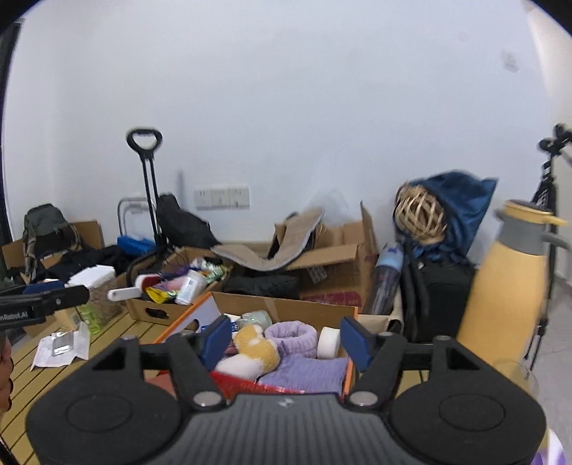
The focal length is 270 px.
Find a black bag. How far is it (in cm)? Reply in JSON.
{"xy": [185, 230], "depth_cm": 90.8}
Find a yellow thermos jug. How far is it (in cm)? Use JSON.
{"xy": [509, 289], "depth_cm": 27.3}
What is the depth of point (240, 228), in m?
1.112
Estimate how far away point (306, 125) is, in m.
0.903
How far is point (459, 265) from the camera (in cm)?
69.8
